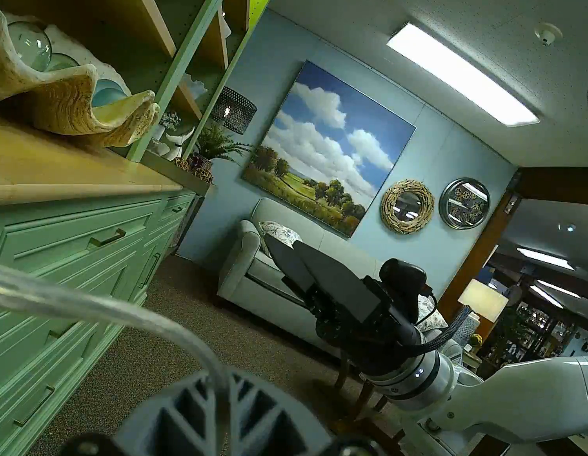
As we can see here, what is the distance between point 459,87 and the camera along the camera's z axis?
10.659 feet

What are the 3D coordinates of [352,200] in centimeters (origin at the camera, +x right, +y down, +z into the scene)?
(57.5, -26.4, 383.0)

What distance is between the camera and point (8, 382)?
0.523 m

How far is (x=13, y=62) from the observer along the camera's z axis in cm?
47.3

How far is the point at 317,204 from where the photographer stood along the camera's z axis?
3.758 metres

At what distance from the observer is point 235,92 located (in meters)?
3.358

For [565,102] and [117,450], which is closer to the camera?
[117,450]

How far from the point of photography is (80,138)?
2.496 feet

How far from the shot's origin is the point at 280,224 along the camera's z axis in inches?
140.44

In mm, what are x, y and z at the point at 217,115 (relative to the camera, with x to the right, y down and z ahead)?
(-643, -993, 3337)

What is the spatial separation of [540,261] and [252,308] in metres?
4.556

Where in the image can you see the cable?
(26, 299)

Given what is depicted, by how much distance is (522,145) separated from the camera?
12.283 ft

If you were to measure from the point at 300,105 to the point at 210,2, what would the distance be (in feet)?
8.452

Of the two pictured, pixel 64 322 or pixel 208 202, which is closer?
pixel 64 322

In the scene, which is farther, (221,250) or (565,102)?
(221,250)

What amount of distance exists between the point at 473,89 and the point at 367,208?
136.0 centimetres

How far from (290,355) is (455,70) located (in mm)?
2490
